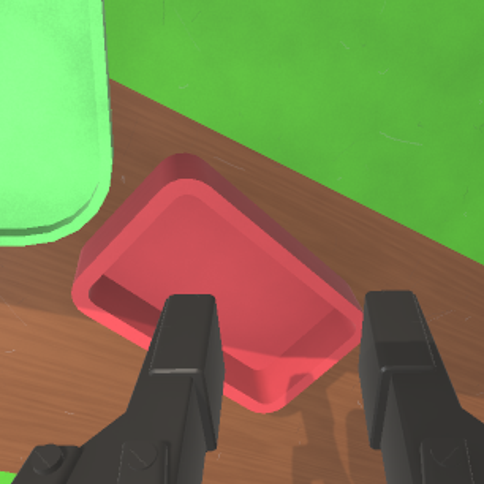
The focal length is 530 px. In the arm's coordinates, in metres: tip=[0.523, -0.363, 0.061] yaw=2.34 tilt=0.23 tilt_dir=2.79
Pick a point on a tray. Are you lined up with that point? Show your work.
Tray: pixel (222, 263)
Going straight down, the gripper lands at: (230, 157)
Gap right in the picture ~ -0.008 m
Gap up in the picture ~ -0.050 m
Picture right, in the arm's axes = (cos(yaw), sin(yaw)) = (cos(2.34), sin(2.34)) = (-0.696, 0.718)
Picture up, in the arm's axes = (-sin(yaw), cos(yaw)) = (-0.718, -0.696)
Move = gap right * picture right + gap up * picture up = -0.008 * (-0.696, 0.718) + (-0.050) * (-0.718, -0.696) = (0.041, 0.029) m
Goal = tip + move = (0.523, -0.363) + (0.041, 0.029) = (0.564, -0.334) m
Distance to move = sqrt(0.041**2 + 0.029**2) = 0.050 m
Lined up (within 0.02 m)? 0.050 >= 0.02, so no
